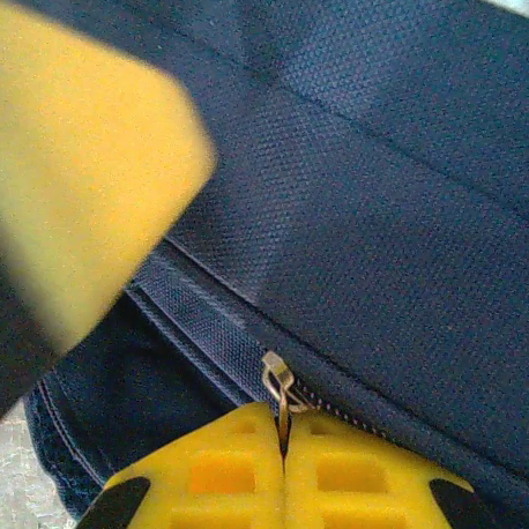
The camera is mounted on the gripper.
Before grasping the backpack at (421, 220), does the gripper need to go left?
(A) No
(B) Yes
(A) No

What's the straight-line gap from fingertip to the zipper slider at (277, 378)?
1.8cm.

